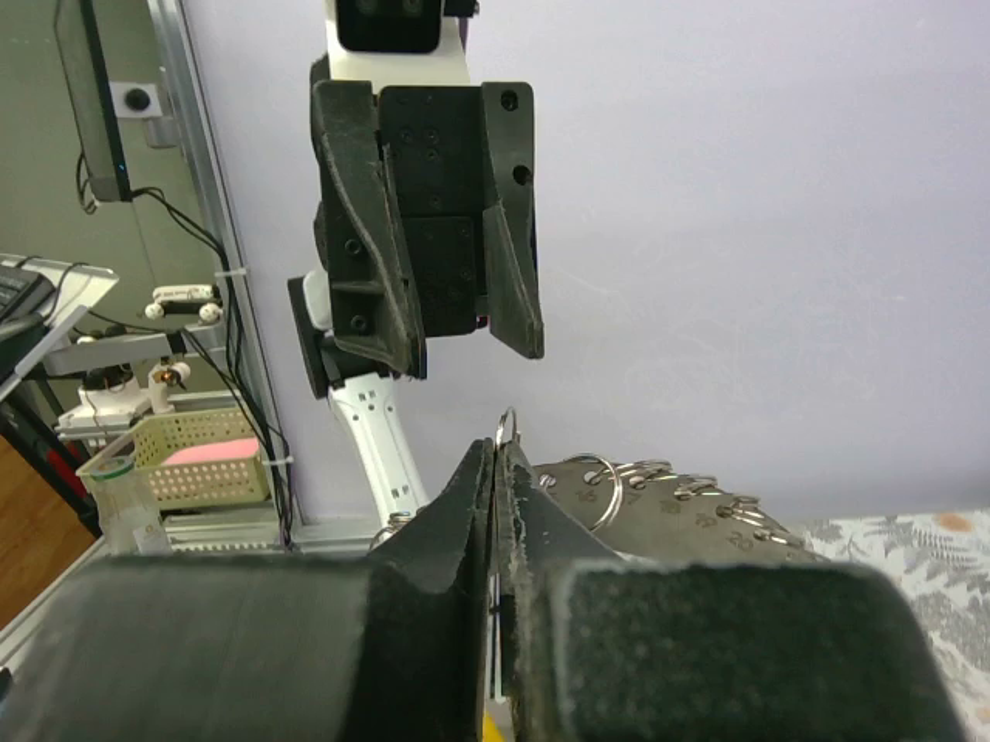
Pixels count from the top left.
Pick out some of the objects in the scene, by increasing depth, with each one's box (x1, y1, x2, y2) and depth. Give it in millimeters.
1. black monitor: [54, 0, 131, 201], 549 mm
2. black keyboard: [0, 264, 54, 322], 623 mm
3. patterned tablecloth: [790, 509, 990, 742], 686 mm
4. clear plastic container: [88, 454, 172, 555], 732 mm
5. pink cloth: [162, 437, 258, 465], 978 mm
6. yellow plastic basket: [77, 410, 269, 510], 1097 mm

